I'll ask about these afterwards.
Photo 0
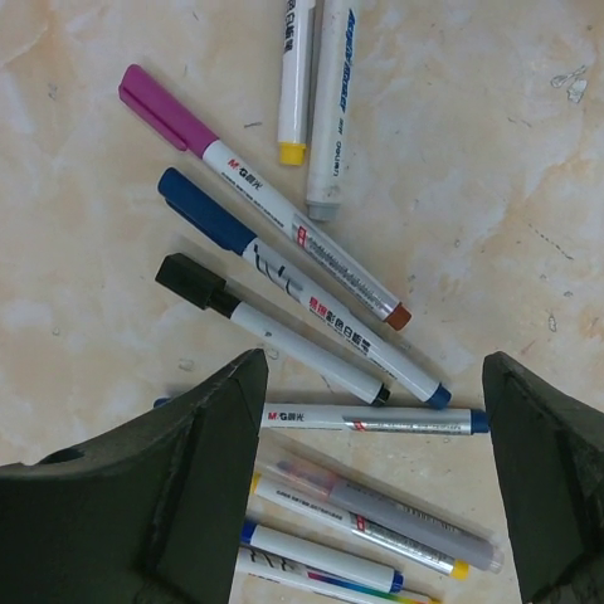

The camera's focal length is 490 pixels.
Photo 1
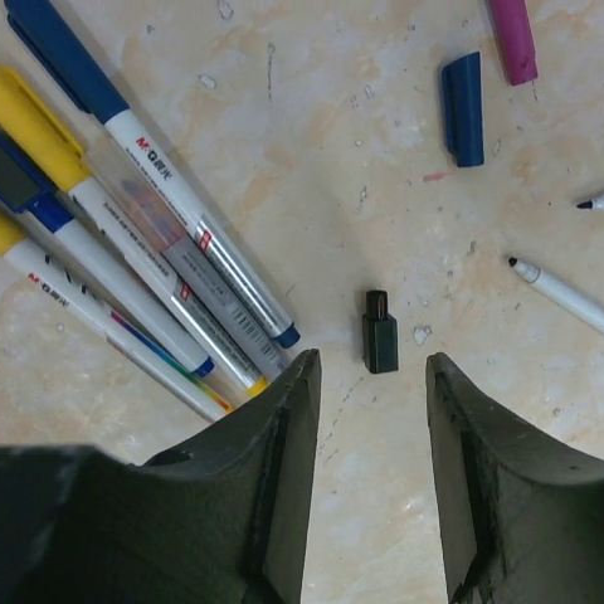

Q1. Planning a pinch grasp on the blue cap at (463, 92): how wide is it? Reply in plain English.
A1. The true width of the blue cap at (463, 92) is 1.4cm.

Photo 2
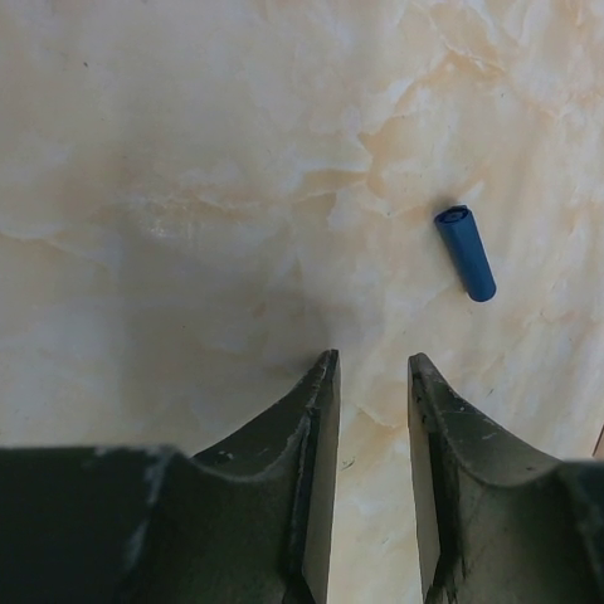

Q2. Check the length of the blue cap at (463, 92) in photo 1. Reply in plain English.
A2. The longest measurement of the blue cap at (463, 92) in photo 1 is around 4.0cm.

